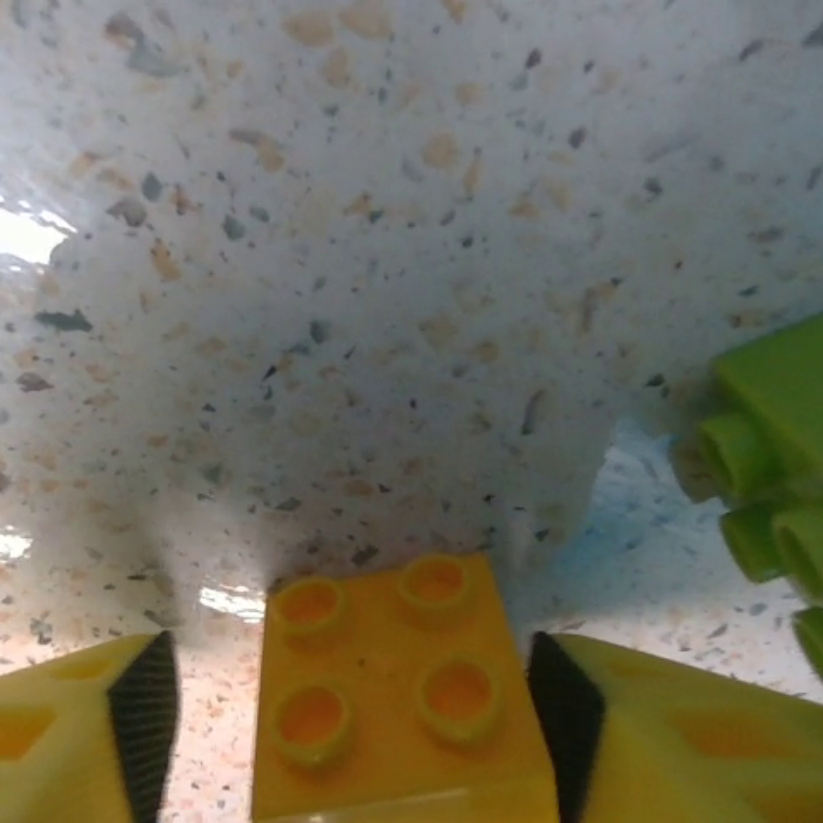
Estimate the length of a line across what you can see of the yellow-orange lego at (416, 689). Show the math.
Real size ≈ 3.1 cm
Edges: (261, 689), (527, 689)
Apparent size = 527 - 261 = 266 px
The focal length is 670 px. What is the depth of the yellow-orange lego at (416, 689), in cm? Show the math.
Depth = focal length × real size / apparent size = 670 × 3.1 / 266 = 7.8 cm
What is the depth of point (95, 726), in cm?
6.7
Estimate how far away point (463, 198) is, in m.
0.067
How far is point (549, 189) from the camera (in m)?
0.067
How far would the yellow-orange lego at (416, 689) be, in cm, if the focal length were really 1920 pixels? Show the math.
Depth = focal length × real size / apparent size = 1920 × 3.1 / 266 = 22.4 cm
